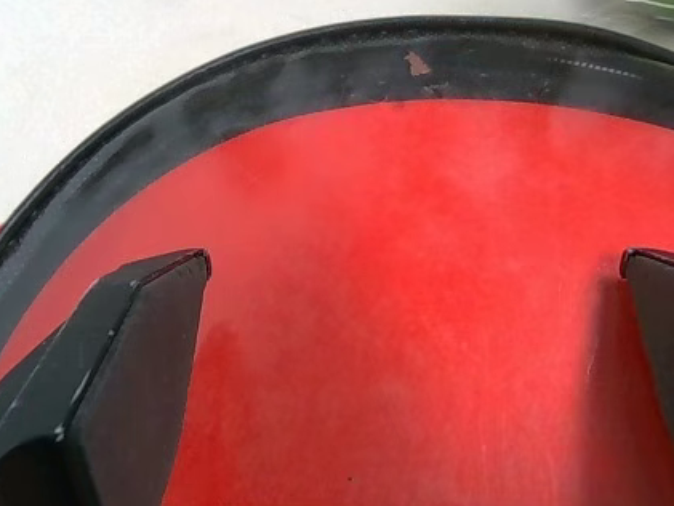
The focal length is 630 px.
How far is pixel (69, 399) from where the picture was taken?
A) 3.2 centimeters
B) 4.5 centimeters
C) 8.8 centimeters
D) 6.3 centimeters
D) 6.3 centimeters
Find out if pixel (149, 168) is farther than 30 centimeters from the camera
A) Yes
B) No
B) No
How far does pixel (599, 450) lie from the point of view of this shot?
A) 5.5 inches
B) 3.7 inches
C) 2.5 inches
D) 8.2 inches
B) 3.7 inches
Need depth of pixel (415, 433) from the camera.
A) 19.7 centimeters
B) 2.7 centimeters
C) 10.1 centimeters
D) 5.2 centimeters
C) 10.1 centimeters
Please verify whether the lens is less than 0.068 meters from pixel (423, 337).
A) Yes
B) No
B) No
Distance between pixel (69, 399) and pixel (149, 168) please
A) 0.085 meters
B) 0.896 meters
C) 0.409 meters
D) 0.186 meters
A) 0.085 meters
